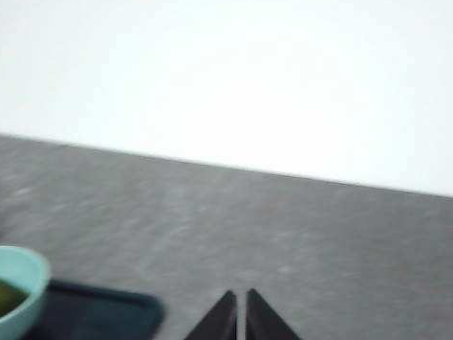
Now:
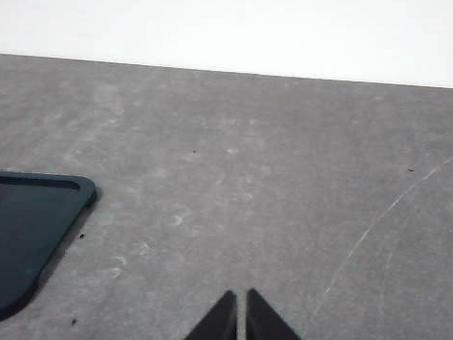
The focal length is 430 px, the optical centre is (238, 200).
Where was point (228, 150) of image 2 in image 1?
[282, 269]
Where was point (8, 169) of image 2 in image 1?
[90, 279]
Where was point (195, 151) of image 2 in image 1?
[250, 268]
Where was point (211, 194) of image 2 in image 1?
hidden
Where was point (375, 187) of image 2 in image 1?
[419, 324]
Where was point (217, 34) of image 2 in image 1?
[278, 143]
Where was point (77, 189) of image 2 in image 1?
[146, 307]
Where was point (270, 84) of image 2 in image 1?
[325, 191]
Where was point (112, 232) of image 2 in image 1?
out of view
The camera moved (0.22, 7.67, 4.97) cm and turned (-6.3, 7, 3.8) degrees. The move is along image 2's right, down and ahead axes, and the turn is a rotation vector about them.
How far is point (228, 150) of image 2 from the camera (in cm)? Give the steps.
Match in image 1: (282, 269)
Lens distortion: small
With the camera's turn undone = (282, 269) rotated by (6.3, -7, -3.8) degrees = (232, 220)
Shift in y = 220 − 150 = 70 px
Pixels from centre = 220 − 200 = 20 px
Depth = (focal length × move down − pixels from centre × move ahead) ÷ shift = (430 × 7.67 − 20 × 4.97) ÷ 70 = (3298.1 − 99.4) ÷ 70 = 3198.7 ÷ 70 = 45.7 cm
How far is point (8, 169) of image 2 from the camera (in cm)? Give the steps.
Match in image 1: (90, 279)
Lens distortion: small
With the camera's turn undone = (90, 279) rotated by (6.3, -7, -3.8) degrees = (36, 245)
Shift in y = 245 − 169 = 76 px
Pixels from centre = 245 − 200 = 45 px
Depth = (focal length × move down − pixels from centre × move ahead) ÷ shift = (430 × 7.67 − 45 × 4.97) ÷ 76 = (3298.1 − 223.65) ÷ 76 = 3074.45 ÷ 76 = 40.5 cm
